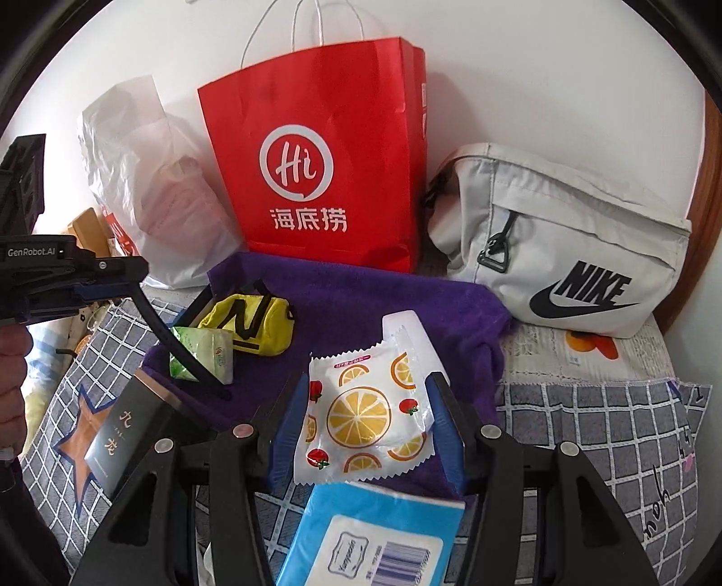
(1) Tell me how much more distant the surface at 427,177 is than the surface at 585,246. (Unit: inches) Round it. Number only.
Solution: 5
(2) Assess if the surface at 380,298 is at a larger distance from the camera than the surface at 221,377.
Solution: yes
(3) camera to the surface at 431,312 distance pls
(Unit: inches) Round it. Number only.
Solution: 11
